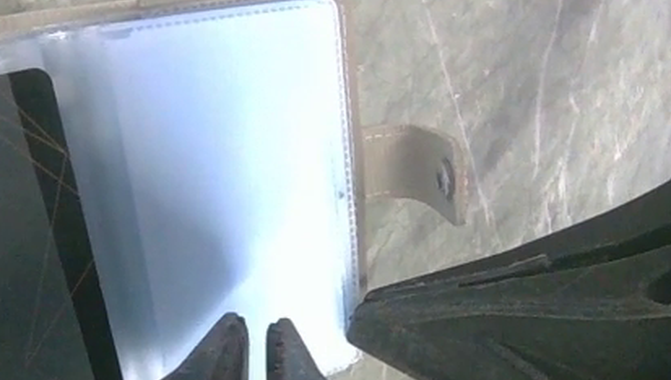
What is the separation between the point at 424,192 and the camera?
19.7 centimetres

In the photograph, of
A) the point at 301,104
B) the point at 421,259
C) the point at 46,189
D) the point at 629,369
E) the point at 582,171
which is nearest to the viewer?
the point at 46,189

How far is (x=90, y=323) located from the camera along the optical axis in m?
0.138

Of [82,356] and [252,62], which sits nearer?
[82,356]

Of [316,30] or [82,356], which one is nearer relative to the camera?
[82,356]

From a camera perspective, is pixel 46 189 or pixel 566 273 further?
pixel 566 273

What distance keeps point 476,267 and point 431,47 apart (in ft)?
0.264

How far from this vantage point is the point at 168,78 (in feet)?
0.474

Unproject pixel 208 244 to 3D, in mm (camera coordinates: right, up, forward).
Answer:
(-29, -12, 157)

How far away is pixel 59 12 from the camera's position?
13.6 cm

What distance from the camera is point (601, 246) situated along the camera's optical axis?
15.2cm

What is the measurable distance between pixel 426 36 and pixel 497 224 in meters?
0.082

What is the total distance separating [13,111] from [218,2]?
56mm

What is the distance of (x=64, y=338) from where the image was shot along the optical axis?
13.4 cm

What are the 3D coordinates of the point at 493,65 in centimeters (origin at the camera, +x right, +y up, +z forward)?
(5.3, 4.2, 24.6)

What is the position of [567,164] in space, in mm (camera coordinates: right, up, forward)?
(95, 10, 296)

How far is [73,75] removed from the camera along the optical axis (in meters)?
0.130

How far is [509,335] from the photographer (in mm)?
159

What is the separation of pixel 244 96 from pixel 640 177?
25.8 cm

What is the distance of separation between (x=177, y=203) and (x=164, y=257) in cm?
1.2

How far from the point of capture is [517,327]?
0.515 ft

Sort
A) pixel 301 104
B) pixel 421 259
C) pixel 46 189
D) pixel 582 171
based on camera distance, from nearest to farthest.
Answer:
1. pixel 46 189
2. pixel 301 104
3. pixel 421 259
4. pixel 582 171

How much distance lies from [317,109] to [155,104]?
45 mm
